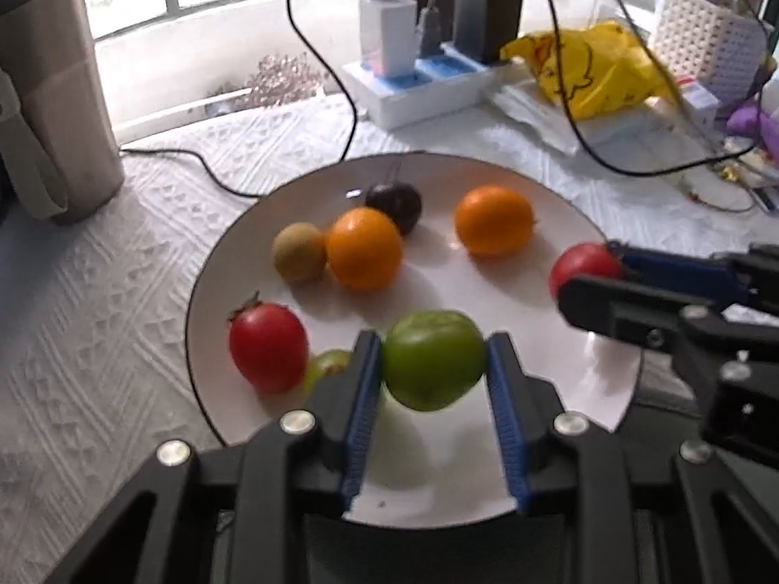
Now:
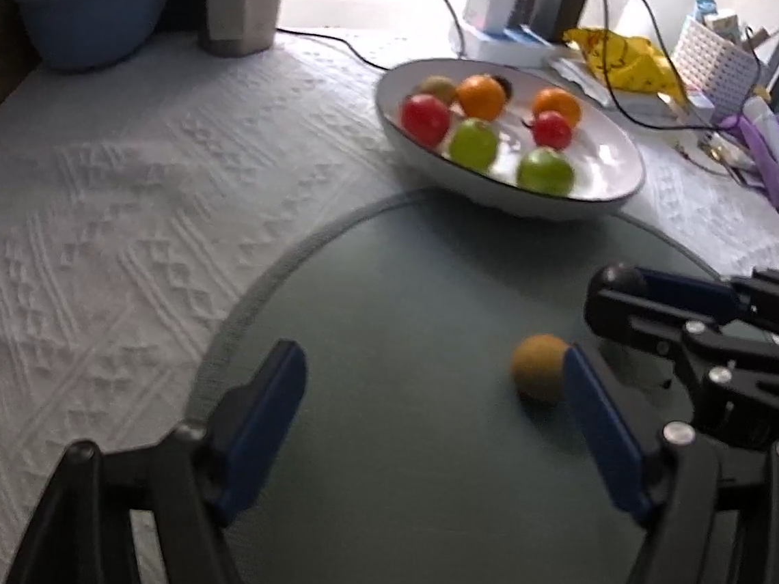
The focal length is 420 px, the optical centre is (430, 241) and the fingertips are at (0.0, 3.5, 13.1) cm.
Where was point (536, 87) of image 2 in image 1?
[455, 184]
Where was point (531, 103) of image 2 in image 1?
[452, 210]
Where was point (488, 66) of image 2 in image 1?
[383, 164]
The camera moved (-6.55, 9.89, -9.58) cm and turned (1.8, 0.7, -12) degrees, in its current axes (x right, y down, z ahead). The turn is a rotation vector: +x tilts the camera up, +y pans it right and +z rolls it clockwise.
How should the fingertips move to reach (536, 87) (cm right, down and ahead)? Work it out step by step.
Same point in image 1: (455, 184)
Lens distortion: too large to triangulate
Depth ≈ 31.0 cm
Right of the camera ≈ 8.4 cm
Down from the camera ≈ -12.2 cm
From the fingertips = (right, down, depth) - fingertips = (8.4, -12.2, 31.0) - (0.0, 3.5, 13.1) = (8.4, -15.7, 17.9) cm
Between the fingers? no
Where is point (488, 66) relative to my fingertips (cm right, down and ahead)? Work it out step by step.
Same point in image 1: (383, 164)
Lens distortion: too large to triangulate
Depth ≈ 30.9 cm
Right of the camera ≈ 4.6 cm
Down from the camera ≈ -13.8 cm
From the fingertips = (right, down, depth) - fingertips = (4.6, -13.8, 30.9) - (0.0, 3.5, 13.1) = (4.6, -17.3, 17.8) cm
Between the fingers? no
